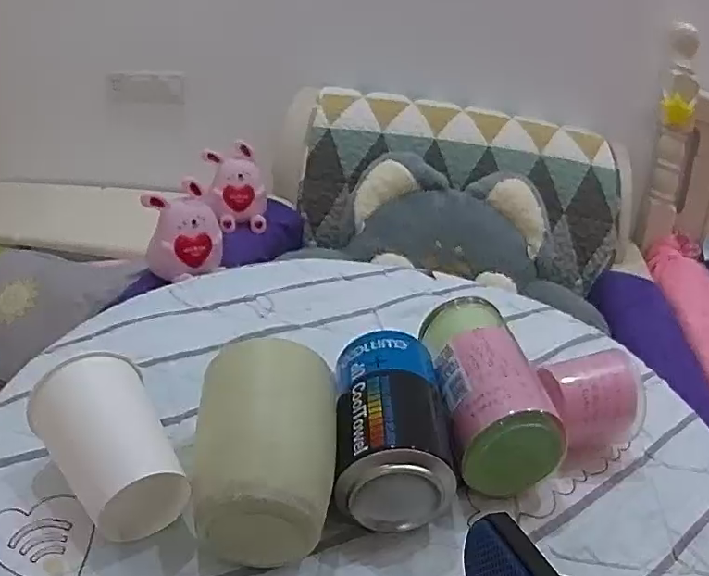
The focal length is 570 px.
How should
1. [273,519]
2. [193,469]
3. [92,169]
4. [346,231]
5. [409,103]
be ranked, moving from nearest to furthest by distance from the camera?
[273,519] → [193,469] → [346,231] → [409,103] → [92,169]

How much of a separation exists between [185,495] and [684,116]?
4.016ft

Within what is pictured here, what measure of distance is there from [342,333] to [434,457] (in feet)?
0.672

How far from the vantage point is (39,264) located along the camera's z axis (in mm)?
1082

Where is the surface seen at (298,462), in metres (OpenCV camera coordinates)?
(-0.024, 0.079, 0.252)

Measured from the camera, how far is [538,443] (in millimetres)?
303

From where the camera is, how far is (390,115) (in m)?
1.169

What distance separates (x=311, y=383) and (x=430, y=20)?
1111 mm

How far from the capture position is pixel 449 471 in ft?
0.894

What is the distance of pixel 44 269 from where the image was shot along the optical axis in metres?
1.068

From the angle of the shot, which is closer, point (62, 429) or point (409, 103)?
point (62, 429)

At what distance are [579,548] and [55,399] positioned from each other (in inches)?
11.92

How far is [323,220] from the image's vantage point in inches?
45.50

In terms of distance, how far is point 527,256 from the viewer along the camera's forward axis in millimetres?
1008

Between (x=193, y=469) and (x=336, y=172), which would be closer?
(x=193, y=469)

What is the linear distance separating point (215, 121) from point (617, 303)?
1.024 meters

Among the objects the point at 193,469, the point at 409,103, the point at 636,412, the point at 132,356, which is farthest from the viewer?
the point at 409,103

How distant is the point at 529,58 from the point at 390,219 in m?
0.531

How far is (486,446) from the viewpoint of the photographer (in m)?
0.299

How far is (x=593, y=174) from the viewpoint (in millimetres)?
1082

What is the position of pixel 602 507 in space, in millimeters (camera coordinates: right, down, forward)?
(162, 129, 317)

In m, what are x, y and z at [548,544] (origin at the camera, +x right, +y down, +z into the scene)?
(0.116, 0.138, 0.287)

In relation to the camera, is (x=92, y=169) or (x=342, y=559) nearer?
(x=342, y=559)
